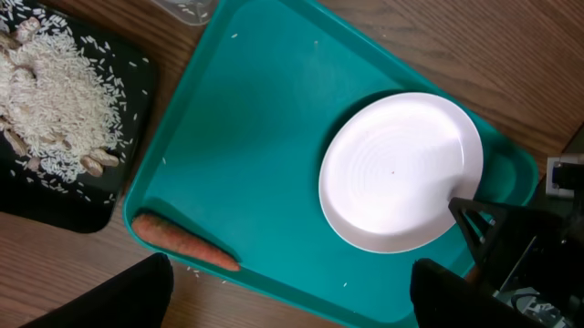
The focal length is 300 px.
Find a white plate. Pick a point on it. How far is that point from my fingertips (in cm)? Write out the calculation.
Where the fingertips would meet: at (289, 269), depth ≈ 9.5 cm
White plate: at (402, 163), depth ≈ 33.2 cm
Forward = object depth − fingertip depth = 33.2 − 9.5 = 23.7 cm
Right of the fingertips ≈ 12.5 cm
Down from the fingertips ≈ -3.5 cm
Total distance = √(forward² + right² + down²) = √(23.7² + 12.5² + (-3.5)²) = 27.0 cm
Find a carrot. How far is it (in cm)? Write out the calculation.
Pixel: (159, 232)
Edges: (133, 221), (239, 266)
Apparent size = √((239 − 133)² + (266 − 221)²) = 115 px
Physical size ≈ 12.6 cm
Depth = focal length × physical size ÷ apparent size = 300 × 12.6 ÷ 115 = 32.9 cm
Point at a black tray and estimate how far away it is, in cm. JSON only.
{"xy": [66, 210], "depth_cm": 29.7}
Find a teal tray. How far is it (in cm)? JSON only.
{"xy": [286, 69], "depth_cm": 28.9}
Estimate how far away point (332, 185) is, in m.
0.327
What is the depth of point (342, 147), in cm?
31.3
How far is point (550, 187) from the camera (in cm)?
25.8
